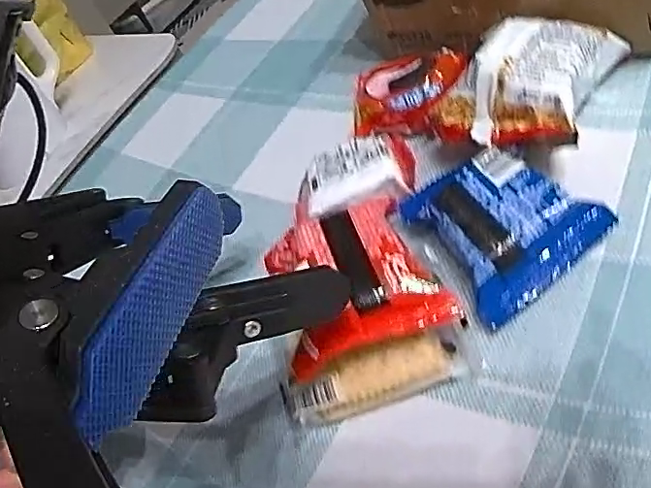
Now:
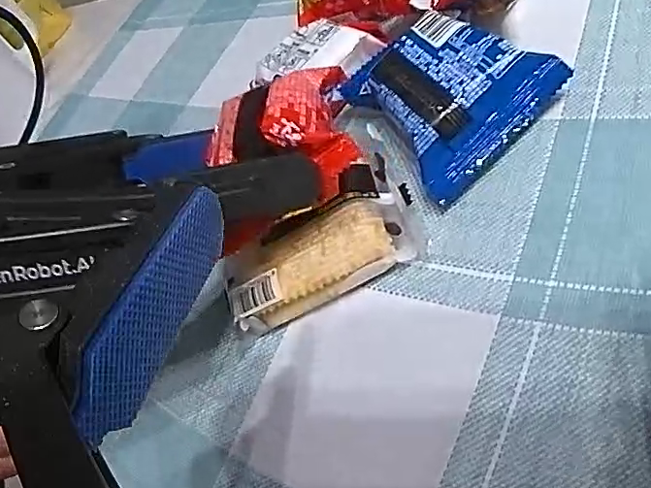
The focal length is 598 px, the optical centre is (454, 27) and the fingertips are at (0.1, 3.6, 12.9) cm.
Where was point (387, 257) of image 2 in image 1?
[443, 371]
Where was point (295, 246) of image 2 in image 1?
[356, 354]
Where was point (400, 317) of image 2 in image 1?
[451, 421]
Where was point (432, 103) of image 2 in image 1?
[491, 239]
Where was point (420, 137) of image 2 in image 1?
[479, 269]
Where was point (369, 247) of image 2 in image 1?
[426, 362]
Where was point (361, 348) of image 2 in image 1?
[413, 443]
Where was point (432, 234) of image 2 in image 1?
[484, 354]
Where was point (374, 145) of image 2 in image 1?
[432, 265]
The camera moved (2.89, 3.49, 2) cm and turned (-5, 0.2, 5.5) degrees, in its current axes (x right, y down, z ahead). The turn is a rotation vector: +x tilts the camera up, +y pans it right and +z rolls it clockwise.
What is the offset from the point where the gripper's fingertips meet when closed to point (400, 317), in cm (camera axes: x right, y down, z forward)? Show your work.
Match in image 1: (451, 421)
Lens distortion: too large to triangulate
Depth by eye ≈ 17.6 cm
Right of the camera ≈ -1.7 cm
Down from the camera ≈ 9.4 cm
Offset = (right, down, depth) − fingertips = (-1.7, 9.4, 17.6) − (0.1, 3.6, 12.9) = (-1.8, 5.8, 4.7) cm
If I closed now, would that point be between the fingertips? no
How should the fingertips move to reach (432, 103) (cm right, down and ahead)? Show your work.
Match in image 1: (491, 239)
Lens distortion: too large to triangulate
Depth by eye ≈ 21.0 cm
Right of the camera = (x − centre x) × depth / focal length = (432 − 454) × 21.0 / 598 = -0.8 cm
Down from the camera = (y − centre y) × depth / focal length = (103 − 27) × 21.0 / 598 = 2.7 cm
Offset = (right, down, depth) − fingertips = (-0.8, 2.7, 21.0) − (0.1, 3.6, 12.9) = (-0.9, -0.9, 8.1) cm
If I closed now, would that point be between the fingertips? no
